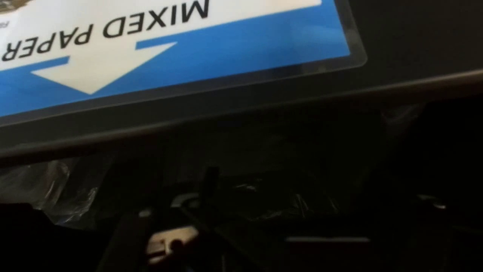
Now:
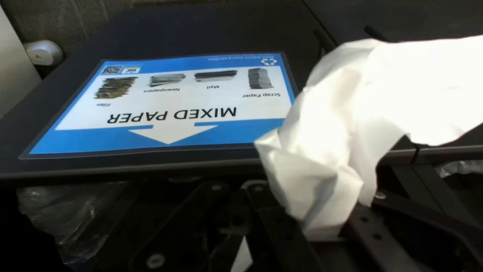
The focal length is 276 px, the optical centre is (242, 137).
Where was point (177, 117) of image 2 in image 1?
[109, 35]
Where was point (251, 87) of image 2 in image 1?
out of view
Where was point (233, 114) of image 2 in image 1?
[203, 13]
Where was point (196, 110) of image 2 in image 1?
[140, 15]
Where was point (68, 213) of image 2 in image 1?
[28, 180]
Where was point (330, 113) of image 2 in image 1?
out of view
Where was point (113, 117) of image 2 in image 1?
[11, 48]
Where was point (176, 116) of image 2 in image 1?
[106, 33]
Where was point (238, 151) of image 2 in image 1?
[212, 95]
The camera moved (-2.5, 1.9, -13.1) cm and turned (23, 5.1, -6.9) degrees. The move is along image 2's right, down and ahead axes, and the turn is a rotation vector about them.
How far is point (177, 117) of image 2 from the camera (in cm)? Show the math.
In image 1: (109, 35)
Lens distortion: small
Corrected for the turn = (109, 35) rotated by (-23, -5.1, 6.9) degrees = (95, 132)
Parallax in x = 95 - 177 = -82 px
Pixels from centre = 95 - 242 = -147 px
Depth = (focal length * move right - pixels from centre * move ahead) / parallax = (276 * (-2.5) - (-147) * (-13.1)) / (-82) = (-690 - 1925.7) / (-82) = -2615.7 / (-82) = 31.9 cm
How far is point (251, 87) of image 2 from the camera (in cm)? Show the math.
In image 1: out of view, so can't triangulate
Depth ~ 36.5 cm
